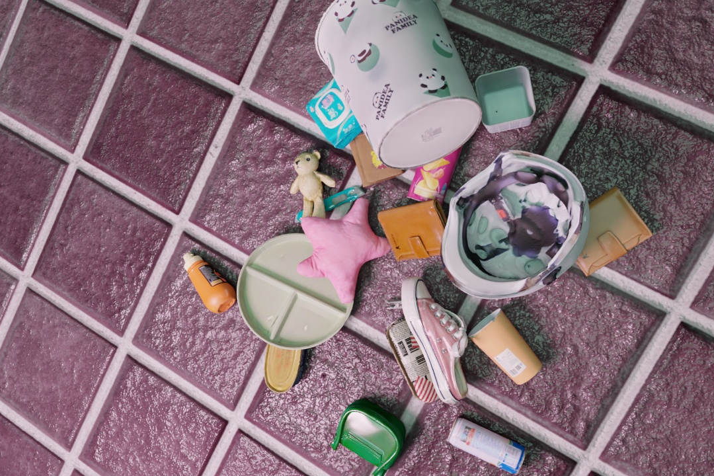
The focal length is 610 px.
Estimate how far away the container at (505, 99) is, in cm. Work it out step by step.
Endpoints: (500, 70), (511, 129)
Real size ≈ 10.6 cm
Size in pixels = √((511 - 500)² + (129 - 70)²) = 60 px
Depth = focal length · real size / size in pixels = 610 · 10.6 / 60 = 107.8 cm
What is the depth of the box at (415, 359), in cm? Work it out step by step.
Endpoints: (393, 323), (431, 402)
Real size ≈ 16.4 cm
Size in pixels = √((431 - 393)² + (402 - 323)²) = 88 px
Depth = focal length · real size / size in pixels = 610 · 16.4 / 88 = 113.7 cm
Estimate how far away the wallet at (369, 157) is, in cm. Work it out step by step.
Endpoints: (354, 139), (396, 177)
Real size ≈ 11.1 cm
Size in pixels = √((396 - 354)² + (177 - 139)²) = 57 px
Depth = focal length · real size / size in pixels = 610 · 11.1 / 57 = 118.8 cm
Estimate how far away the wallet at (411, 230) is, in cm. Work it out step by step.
Endpoints: (384, 233), (445, 219)
Real size ≈ 11.7 cm
Size in pixels = √((445 - 384)² + (233 - 219)²) = 63 px
Depth = focal length · real size / size in pixels = 610 · 11.7 / 63 = 113.3 cm
